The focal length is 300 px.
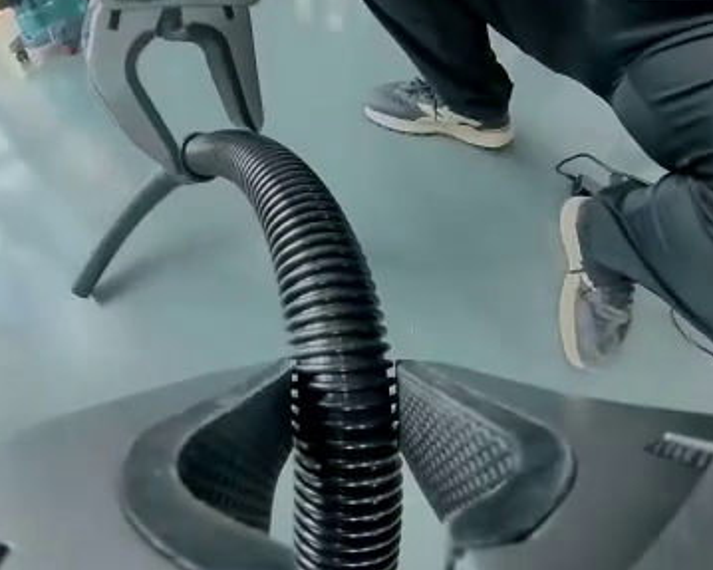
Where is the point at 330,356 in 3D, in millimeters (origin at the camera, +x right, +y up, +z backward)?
(-9, -25, -106)

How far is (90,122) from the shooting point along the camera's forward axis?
441 millimetres

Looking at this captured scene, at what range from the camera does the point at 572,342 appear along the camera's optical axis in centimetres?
37.4

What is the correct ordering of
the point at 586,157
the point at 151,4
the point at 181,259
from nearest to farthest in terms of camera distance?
the point at 151,4 → the point at 181,259 → the point at 586,157

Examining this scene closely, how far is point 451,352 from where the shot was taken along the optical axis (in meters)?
0.377

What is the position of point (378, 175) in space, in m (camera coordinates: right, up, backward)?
(0.037, 0.178, -0.467)

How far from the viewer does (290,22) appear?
0.646 metres

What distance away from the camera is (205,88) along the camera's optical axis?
507mm

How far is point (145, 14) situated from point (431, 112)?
0.481 m

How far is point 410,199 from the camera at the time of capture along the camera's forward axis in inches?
17.97

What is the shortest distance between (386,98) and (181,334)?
1.692 feet

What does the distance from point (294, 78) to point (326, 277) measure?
634 millimetres

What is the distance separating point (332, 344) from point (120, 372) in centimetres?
35.9

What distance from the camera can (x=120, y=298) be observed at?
13.43 inches

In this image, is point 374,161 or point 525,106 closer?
point 374,161

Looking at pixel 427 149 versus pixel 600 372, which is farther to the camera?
pixel 427 149

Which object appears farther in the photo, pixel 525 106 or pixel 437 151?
pixel 525 106

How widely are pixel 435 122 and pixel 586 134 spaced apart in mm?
465

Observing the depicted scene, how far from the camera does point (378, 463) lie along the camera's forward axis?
0.106m

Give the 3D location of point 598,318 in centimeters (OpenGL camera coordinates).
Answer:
(33.1, -6.1, -36.0)

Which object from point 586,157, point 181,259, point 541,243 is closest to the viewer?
point 181,259

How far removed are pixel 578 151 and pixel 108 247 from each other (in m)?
0.892

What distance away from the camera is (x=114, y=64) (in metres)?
0.112
